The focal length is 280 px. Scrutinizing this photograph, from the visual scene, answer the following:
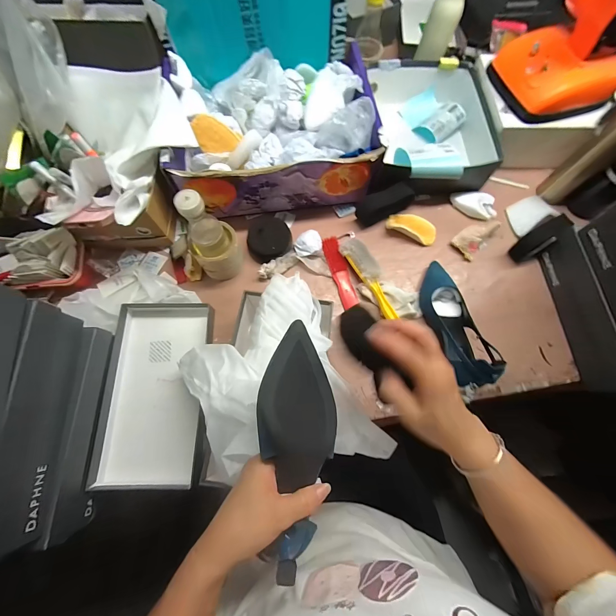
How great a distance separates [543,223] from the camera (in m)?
0.60

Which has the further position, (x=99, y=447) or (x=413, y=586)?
(x=99, y=447)

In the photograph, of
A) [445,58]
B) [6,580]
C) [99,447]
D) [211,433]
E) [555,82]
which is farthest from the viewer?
[6,580]

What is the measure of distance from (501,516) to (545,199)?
0.67m

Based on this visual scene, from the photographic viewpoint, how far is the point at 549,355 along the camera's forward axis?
1.778 feet

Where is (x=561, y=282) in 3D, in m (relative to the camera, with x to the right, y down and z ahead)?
(0.496, -0.050, 0.556)

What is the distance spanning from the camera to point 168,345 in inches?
21.19

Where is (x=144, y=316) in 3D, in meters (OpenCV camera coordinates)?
(-0.321, 0.016, 0.555)

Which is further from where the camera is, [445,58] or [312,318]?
[445,58]

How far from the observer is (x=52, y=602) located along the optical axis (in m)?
0.94

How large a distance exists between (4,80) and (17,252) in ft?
0.94

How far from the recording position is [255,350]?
1.362ft

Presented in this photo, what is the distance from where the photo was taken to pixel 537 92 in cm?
54.6

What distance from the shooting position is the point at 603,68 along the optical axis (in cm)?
53.8

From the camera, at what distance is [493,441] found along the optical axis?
0.29m

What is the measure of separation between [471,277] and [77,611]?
1632mm

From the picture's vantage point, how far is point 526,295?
57.8 cm

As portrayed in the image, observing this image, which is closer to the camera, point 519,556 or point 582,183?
point 519,556

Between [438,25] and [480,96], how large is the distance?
0.19m

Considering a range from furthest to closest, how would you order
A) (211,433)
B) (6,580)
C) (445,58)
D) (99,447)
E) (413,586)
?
(6,580) → (445,58) → (99,447) → (211,433) → (413,586)

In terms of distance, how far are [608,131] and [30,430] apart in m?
1.02

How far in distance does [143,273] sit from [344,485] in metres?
0.53

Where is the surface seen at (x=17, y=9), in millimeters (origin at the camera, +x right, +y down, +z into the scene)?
(-445, -457, 435)
